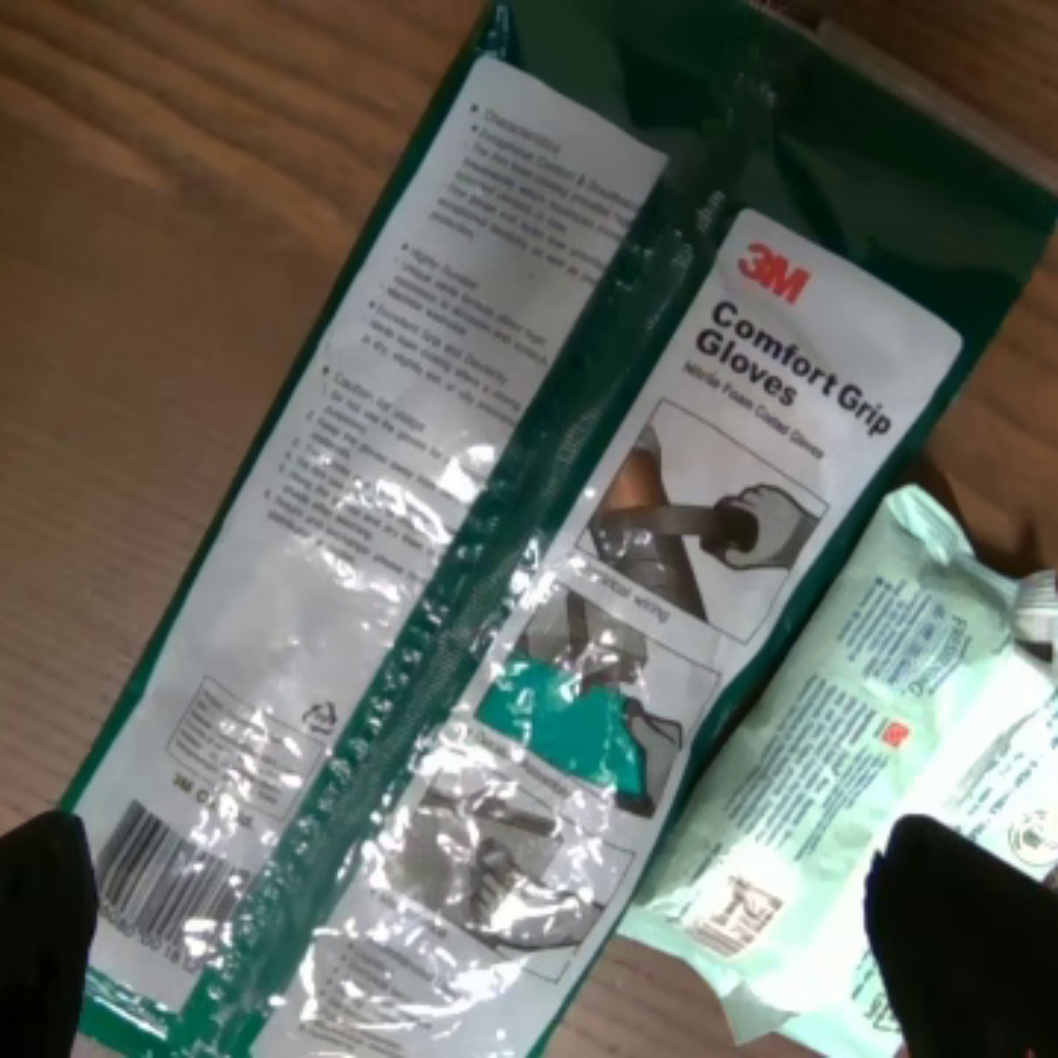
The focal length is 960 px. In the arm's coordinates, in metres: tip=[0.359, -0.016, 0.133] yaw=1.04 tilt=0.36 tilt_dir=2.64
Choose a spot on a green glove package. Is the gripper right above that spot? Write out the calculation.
Green glove package: pixel (686, 274)
Going straight down, the gripper lands at: (475, 621)
Offset right in the picture: about 0.046 m
Offset up in the picture: about 0.079 m
Picture right, in the arm's axes = (cos(yaw), sin(yaw)) = (cos(1.04), sin(1.04)) = (0.506, 0.862)
Picture up, in the arm's axes = (-sin(yaw), cos(yaw)) = (-0.862, 0.506)
Move = offset right * picture right + offset up * picture up = 0.046 * (0.506, 0.862) + 0.079 * (-0.862, 0.506) = (-0.045, 0.080) m
Goal = tip + move = (0.359, -0.016) + (-0.045, 0.080) = (0.314, 0.064) m
Distance to move = sqrt((-0.045)^2 + 0.080^2) = 0.092 m
Lined up (within 0.02 m)? 0.092 >= 0.02, so no
